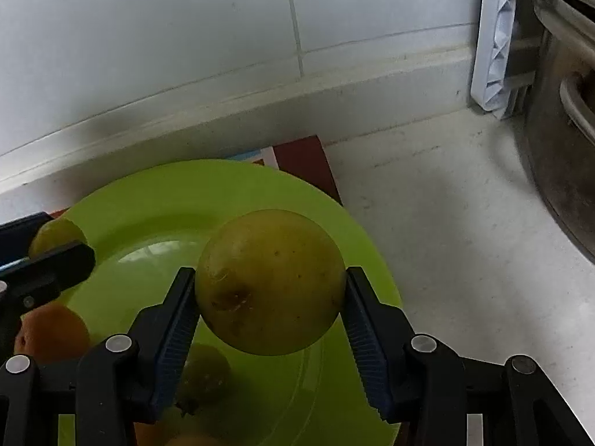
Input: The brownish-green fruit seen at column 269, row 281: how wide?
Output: About 0.045 m across.
